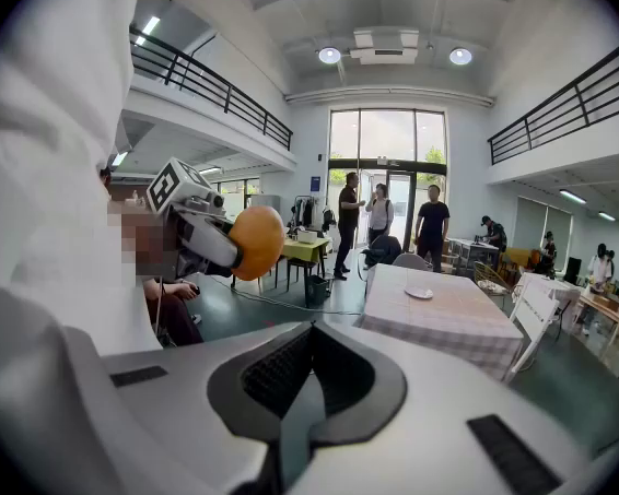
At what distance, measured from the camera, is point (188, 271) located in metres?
0.212

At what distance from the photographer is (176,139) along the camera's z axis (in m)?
2.603

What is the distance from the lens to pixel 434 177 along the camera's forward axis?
3732mm

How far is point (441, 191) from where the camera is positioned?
3.728 metres

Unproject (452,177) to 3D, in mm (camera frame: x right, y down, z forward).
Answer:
(3794, -1855, 3315)

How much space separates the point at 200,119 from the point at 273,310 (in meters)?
3.247

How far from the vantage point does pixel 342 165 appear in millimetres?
4723

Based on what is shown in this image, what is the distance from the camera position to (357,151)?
4.497m

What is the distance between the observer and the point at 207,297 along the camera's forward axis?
197.0 centimetres

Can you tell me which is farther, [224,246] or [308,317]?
[308,317]

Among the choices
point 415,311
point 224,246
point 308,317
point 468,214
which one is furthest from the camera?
point 468,214

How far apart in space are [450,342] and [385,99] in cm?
592.3

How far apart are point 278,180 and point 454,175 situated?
5372 mm

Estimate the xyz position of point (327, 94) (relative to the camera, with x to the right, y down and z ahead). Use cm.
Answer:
(49.1, -458.4, 382.3)

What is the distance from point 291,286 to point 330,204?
344.5cm

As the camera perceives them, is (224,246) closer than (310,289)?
Yes

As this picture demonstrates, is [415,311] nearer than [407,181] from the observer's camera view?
Yes

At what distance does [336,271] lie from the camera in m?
2.938

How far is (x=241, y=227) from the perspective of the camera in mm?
176

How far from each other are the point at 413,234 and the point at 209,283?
4948 millimetres

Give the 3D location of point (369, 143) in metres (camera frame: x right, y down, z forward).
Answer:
(1.792, -3.162, 4.316)

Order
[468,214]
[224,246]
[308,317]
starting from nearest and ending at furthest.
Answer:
[224,246]
[308,317]
[468,214]

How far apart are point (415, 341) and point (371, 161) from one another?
5.087m
